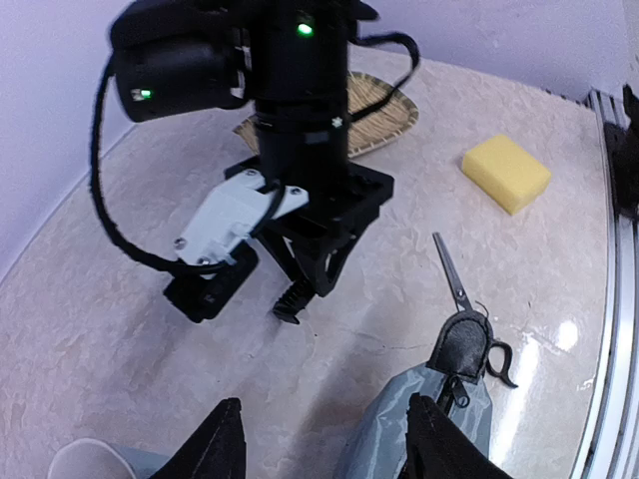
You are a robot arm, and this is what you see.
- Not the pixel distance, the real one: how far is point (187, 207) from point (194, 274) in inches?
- 9.9 in
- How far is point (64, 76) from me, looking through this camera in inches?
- 15.6 in
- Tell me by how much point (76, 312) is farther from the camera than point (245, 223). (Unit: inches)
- 6.1 in
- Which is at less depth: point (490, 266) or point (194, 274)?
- point (194, 274)
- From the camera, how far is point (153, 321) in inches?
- 12.6 in
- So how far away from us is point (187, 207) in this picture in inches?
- 15.8 in
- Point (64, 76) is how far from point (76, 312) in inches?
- 14.0 in
